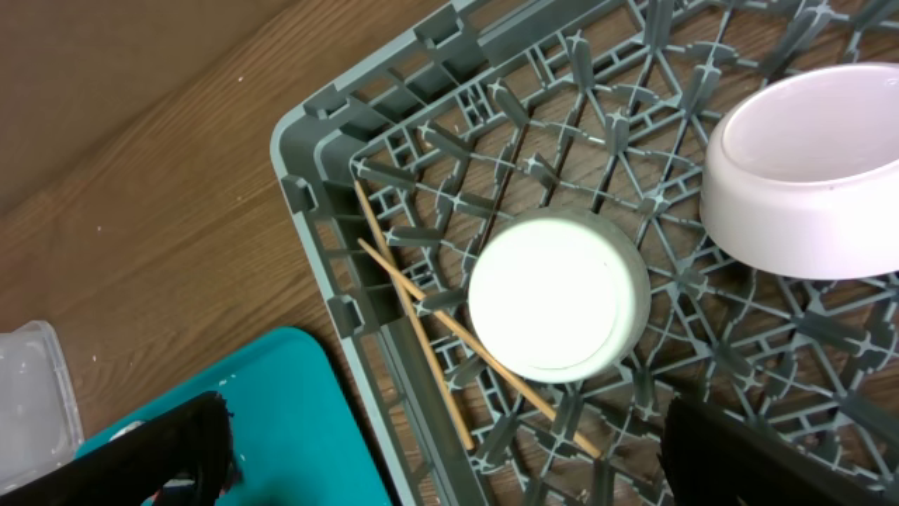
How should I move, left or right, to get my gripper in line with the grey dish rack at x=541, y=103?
right
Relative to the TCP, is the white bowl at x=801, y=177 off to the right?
yes
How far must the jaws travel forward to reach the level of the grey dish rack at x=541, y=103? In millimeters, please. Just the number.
303
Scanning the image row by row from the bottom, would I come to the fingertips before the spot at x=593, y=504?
no
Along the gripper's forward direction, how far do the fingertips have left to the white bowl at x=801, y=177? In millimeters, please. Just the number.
132
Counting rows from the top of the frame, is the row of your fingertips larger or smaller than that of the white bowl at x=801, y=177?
larger
